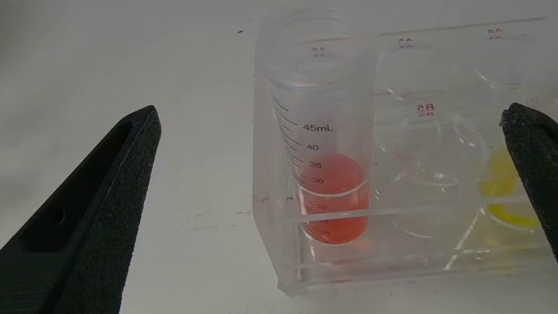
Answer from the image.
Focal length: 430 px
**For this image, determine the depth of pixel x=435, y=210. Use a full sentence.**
From where the picture was taken, pixel x=435, y=210 is about 212 mm away.

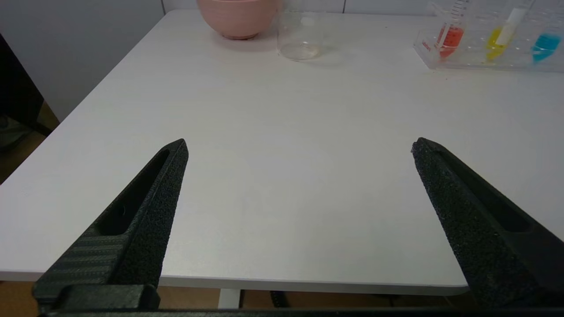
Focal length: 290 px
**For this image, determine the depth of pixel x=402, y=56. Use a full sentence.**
From where the picture was taken, pixel x=402, y=56 is about 467 mm away.

